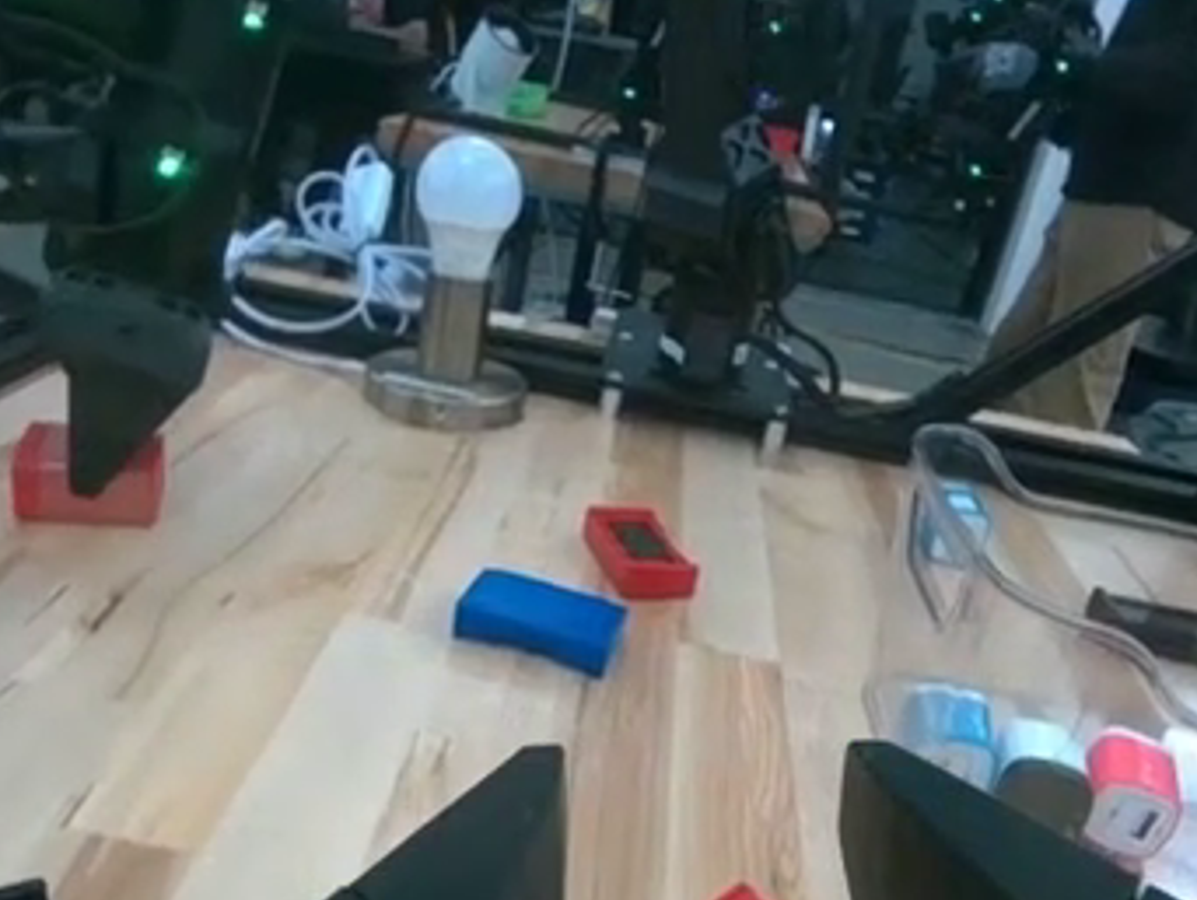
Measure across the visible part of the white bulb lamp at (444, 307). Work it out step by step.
Actual size ≈ 15.4 cm
Edges: (444, 145), (444, 425)
Size in pixels = 425 - 145 = 280 px
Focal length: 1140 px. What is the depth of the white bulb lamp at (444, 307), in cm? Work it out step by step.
Distance from the camera = focal length * actual size / size in pixels = 1140 * 15.4 / 280 = 62.7 cm
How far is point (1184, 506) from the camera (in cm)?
75.7
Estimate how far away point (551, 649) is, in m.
0.443
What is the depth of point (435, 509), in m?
0.553
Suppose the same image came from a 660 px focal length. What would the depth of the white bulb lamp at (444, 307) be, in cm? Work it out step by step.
Distance from the camera = focal length * actual size / size in pixels = 660 * 15.4 / 280 = 36.3 cm
